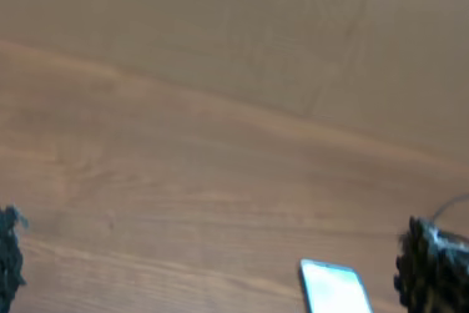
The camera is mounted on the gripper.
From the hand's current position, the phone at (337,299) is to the right.
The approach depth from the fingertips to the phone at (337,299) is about 9.0 inches.
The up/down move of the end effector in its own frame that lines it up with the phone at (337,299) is 12.5 inches down.
